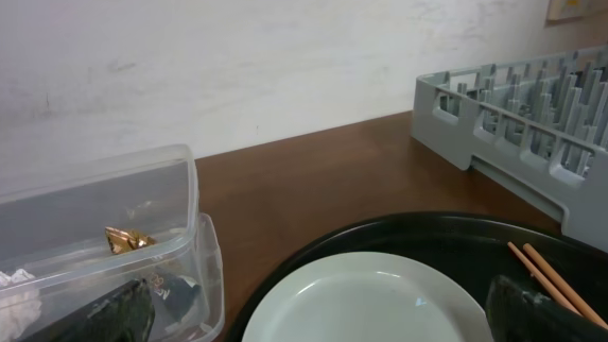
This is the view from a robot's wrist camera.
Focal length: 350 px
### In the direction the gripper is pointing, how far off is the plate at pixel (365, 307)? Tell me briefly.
Around 14.7 centimetres forward.

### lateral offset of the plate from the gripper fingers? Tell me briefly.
3.8 centimetres to the right or so.

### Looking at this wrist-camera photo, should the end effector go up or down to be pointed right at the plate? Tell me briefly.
In the picture, down.

